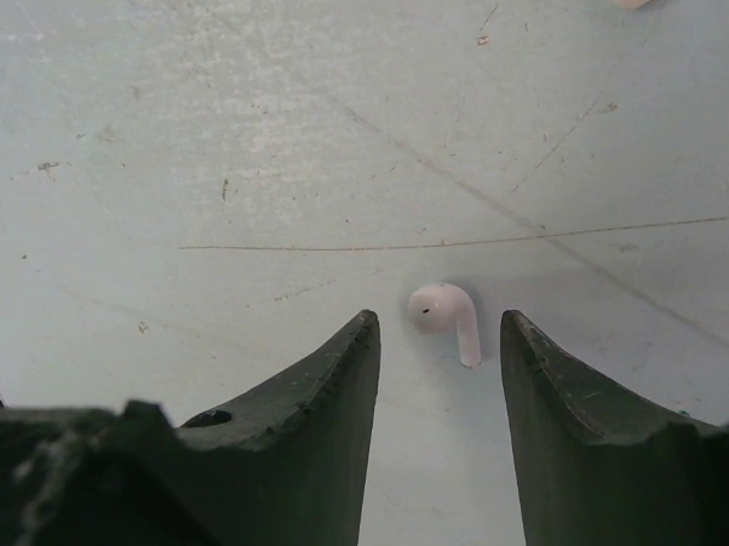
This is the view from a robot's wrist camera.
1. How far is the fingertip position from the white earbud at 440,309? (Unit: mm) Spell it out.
Eight millimetres
